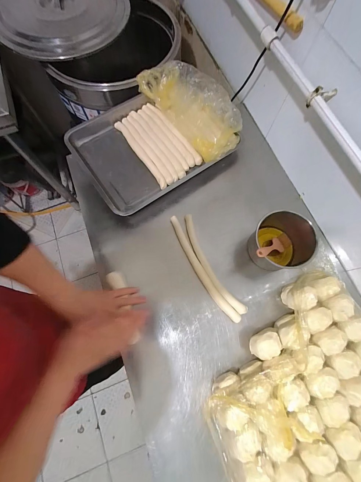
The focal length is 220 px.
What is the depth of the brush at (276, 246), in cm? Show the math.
Edge pixels: (256, 254), (290, 240)
Real size across the view ~ 8.5 cm
Apparent size = sqrt((290 - 256)**2 + (254 - 240)**2) = 37 px
Distance = focal length * real size / apparent size = 220 * 8.5 / 37 = 50.5 cm
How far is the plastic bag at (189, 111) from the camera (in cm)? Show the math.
Edge pixels: (159, 66), (234, 148)
Real size across the view ~ 32.9 cm
Apparent size = sqrt((234 - 159)**2 + (148 - 66)**2) = 111 px
Distance = focal length * real size / apparent size = 220 * 32.9 / 111 = 65.2 cm
